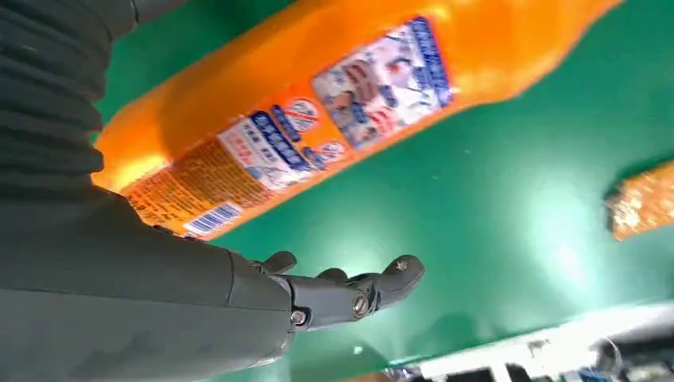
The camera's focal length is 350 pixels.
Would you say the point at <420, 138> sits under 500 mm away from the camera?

yes

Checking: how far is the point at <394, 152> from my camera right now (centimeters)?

Maybe 27.2 cm.

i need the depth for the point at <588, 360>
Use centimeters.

The camera is 86.5 cm from the point at <588, 360>.

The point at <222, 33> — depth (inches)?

About 7.5 in.

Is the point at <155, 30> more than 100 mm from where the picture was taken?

yes

